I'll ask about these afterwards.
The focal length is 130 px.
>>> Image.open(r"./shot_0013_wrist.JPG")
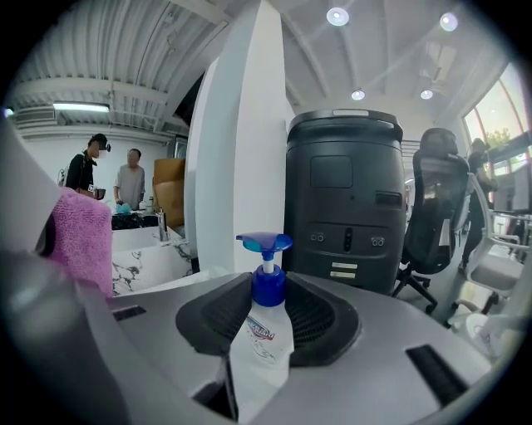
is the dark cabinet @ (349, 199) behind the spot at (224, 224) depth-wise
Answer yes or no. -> Yes
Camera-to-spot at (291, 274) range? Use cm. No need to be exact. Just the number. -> 10
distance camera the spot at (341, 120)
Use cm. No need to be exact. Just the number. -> 35
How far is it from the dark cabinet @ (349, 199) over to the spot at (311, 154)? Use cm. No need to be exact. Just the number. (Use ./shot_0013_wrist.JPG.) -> 22
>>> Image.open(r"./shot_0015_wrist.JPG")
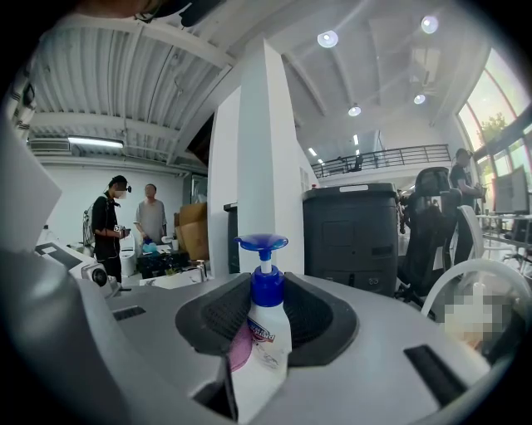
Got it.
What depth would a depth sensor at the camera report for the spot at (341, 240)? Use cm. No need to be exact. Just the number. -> 55
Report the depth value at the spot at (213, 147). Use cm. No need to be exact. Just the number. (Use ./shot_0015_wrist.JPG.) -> 127
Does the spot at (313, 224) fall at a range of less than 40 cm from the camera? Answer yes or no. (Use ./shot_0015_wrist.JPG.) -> No
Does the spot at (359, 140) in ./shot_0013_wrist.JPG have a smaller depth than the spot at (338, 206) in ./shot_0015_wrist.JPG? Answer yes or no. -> Yes
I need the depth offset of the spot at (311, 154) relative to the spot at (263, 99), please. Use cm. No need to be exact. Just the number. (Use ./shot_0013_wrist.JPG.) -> 13
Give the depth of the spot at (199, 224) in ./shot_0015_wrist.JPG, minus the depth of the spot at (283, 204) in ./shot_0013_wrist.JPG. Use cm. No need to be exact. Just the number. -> 87
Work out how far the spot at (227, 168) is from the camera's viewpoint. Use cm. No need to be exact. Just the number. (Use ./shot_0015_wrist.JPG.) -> 137
